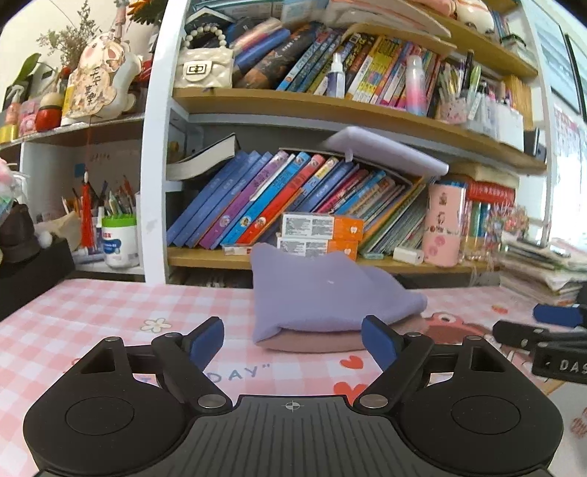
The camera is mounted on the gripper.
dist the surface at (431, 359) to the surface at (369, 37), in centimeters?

roughly 63.6cm

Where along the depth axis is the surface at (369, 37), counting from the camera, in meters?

roughly 0.471m

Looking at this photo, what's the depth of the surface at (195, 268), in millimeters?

roughly 513mm

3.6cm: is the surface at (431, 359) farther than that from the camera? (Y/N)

Y

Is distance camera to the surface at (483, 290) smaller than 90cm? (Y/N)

Y

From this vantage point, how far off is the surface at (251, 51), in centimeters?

roughly 43.6cm

